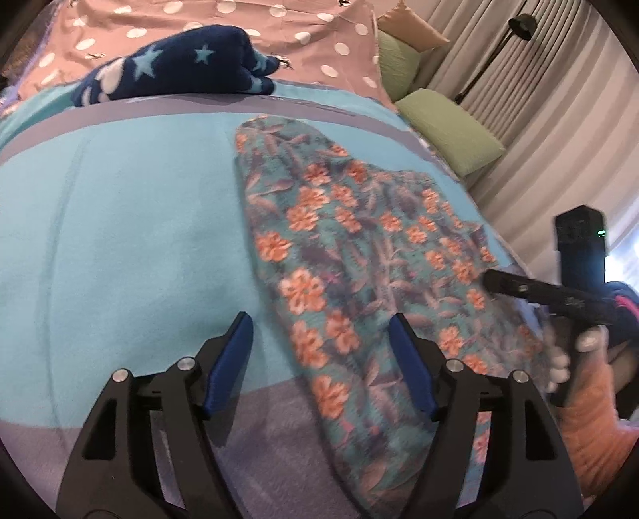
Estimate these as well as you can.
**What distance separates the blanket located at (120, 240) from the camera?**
9.7 cm

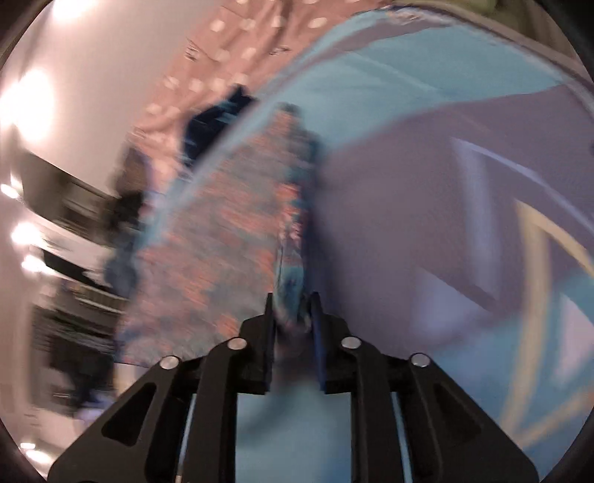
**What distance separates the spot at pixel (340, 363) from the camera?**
7.3 cm

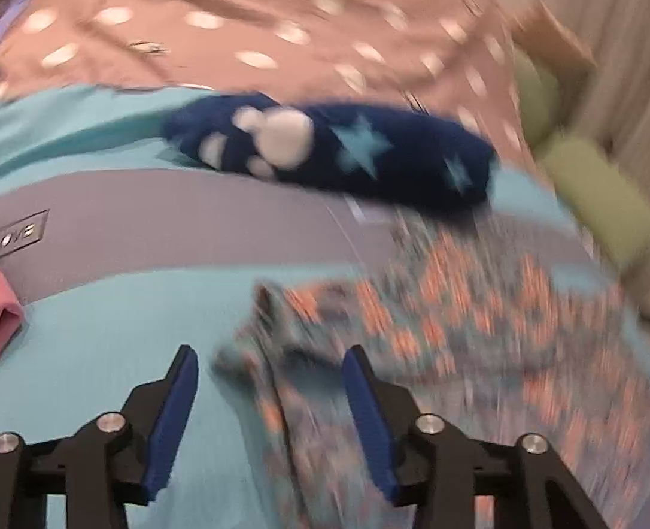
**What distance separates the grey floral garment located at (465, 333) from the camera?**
25.6 cm

